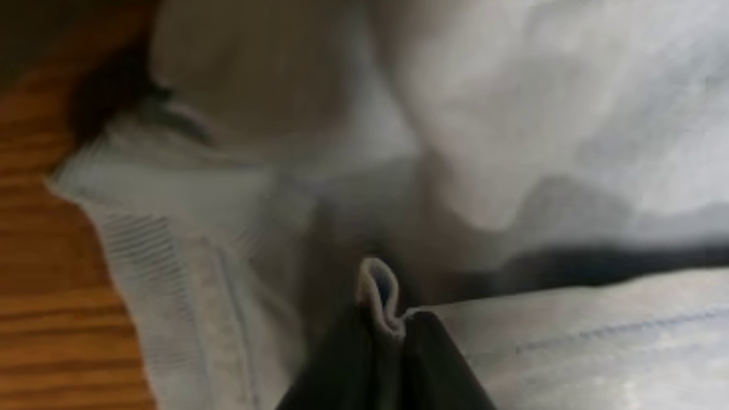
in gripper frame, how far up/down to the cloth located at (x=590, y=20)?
Up 0.036 m.
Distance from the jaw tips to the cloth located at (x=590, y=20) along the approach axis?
Approx. 0.040 m.
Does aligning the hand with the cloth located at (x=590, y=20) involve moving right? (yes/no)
Yes.
